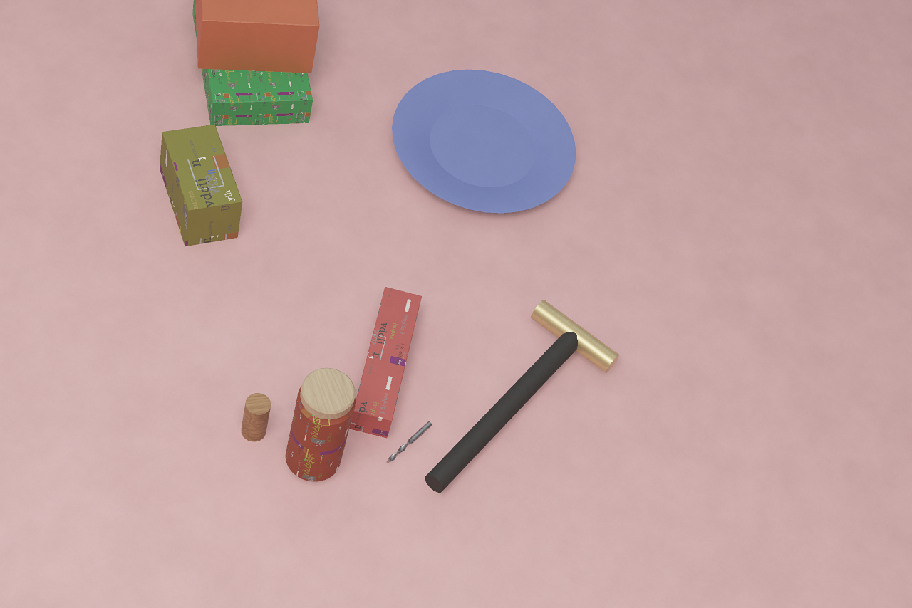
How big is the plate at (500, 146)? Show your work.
True size ≈ 23.4 cm
Opposite edges: (395, 111), (572, 170)
Size in the image = sqrt((572 - 395)^2 + (170 - 111)^2) = 187 px
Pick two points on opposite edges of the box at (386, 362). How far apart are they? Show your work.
True size ≈ 4.3 cm
Opposite edges: (367, 357), (405, 367)
Size in the image = sqrt((405 - 367)^2 + (367 - 357)^2) = 39 px
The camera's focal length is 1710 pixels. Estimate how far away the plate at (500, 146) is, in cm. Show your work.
Distance from the camera = focal length * true size / size in the image = 1710 * 23.4 / 187 = 214.0 cm
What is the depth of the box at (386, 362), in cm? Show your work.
Distance from the camera = focal length * true size / size in the image = 1710 * 4.3 / 39 = 188.5 cm
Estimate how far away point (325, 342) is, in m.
1.95
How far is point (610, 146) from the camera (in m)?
2.21
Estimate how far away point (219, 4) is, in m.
2.04
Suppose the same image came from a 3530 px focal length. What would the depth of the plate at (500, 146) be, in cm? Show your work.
Distance from the camera = focal length * true size / size in the image = 3530 * 23.4 / 187 = 441.7 cm
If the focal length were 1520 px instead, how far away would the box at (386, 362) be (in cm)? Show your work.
Distance from the camera = focal length * true size / size in the image = 1520 * 4.3 / 39 = 167.6 cm
